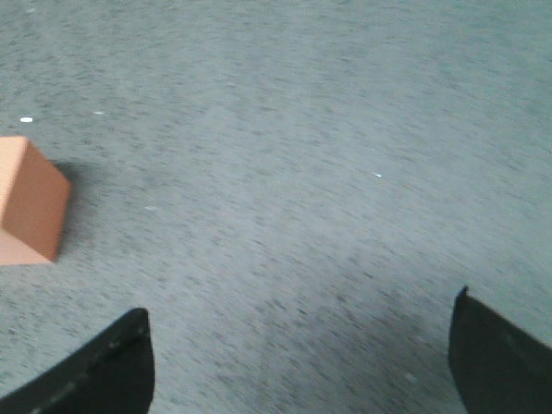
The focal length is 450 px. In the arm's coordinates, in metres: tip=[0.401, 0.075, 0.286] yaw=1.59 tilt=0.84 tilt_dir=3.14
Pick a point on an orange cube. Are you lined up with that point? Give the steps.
Orange cube: pixel (33, 187)
Spot straight below the gripper: (297, 399)
Error right in the picture ≈ -0.157 m
Error up in the picture ≈ 0.115 m
Picture right, in the arm's axes = (cos(yaw), sin(yaw)) = (cos(1.59), sin(1.59)) = (-0.019, 1.000)
Picture up, in the arm's axes = (-sin(yaw), cos(yaw)) = (-1.000, -0.019)
Move = error right × picture right + error up × picture up = -0.157 × (-0.019, 1.000) + 0.115 × (-1.000, -0.019) = (-0.112, -0.159) m
Target = tip + move = (0.401, 0.075) + (-0.112, -0.159) = (0.289, -0.084) m
Length of the move = √((-0.112)² + (-0.159)²) = 0.194 m
Lined up (within 0.02 m)? 0.194 ≥ 0.02, so no
